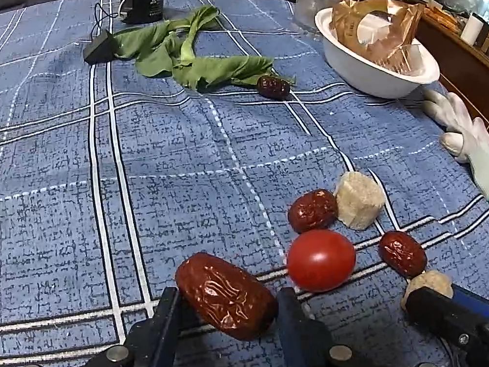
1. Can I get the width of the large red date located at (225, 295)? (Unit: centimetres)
Around 2.6 centimetres across.
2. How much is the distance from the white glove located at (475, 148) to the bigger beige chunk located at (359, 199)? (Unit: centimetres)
Just about 20.2 centimetres.
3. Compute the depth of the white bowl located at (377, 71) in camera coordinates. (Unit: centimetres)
22.8 centimetres, roughly.
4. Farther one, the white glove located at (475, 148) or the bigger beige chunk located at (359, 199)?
That's the white glove.
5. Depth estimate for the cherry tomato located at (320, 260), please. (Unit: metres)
Maybe 0.124 metres.
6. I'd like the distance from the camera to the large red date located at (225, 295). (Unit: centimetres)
I'd say 11.2 centimetres.
